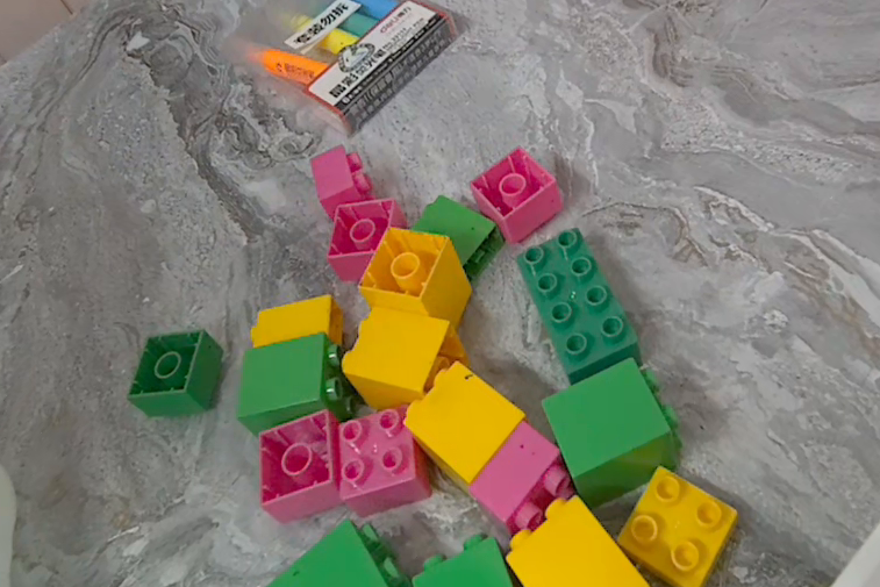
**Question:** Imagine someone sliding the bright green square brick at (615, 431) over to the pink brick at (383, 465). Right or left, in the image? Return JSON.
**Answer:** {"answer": "left"}

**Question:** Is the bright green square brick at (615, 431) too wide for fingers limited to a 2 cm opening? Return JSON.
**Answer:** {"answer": true}

